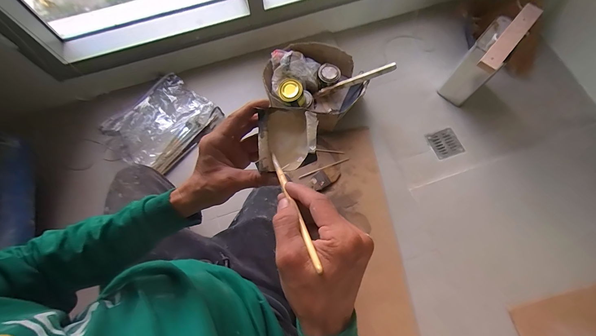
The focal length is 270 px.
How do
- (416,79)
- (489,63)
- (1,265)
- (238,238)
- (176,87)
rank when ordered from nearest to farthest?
(1,265), (238,238), (489,63), (176,87), (416,79)

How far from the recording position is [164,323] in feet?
0.995

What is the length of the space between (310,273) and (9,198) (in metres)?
0.925

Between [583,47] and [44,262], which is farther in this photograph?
[583,47]

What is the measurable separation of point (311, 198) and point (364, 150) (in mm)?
702

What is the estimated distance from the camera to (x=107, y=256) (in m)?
0.351

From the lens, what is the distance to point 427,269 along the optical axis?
80.7 cm

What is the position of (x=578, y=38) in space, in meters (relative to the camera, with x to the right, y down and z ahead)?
(1.046, -0.484, 1.022)

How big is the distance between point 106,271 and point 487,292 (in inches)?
35.33

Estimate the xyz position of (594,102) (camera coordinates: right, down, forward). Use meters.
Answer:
(1.108, -0.245, 1.022)

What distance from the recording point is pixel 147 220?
347 mm

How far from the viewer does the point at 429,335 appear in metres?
0.751

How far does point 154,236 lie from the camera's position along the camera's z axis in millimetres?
365

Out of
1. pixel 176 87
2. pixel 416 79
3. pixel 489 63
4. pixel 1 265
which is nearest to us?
pixel 1 265

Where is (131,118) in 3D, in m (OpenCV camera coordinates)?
(-0.540, -0.162, 0.889)

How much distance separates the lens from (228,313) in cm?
38.1

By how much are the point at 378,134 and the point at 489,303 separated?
1.888 feet

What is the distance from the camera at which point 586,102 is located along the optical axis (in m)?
1.013

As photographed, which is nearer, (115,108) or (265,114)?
(265,114)

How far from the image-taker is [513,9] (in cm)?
104.7

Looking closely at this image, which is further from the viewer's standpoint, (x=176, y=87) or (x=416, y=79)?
(x=416, y=79)

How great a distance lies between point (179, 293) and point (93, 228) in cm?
13.6

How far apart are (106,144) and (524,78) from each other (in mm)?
1565
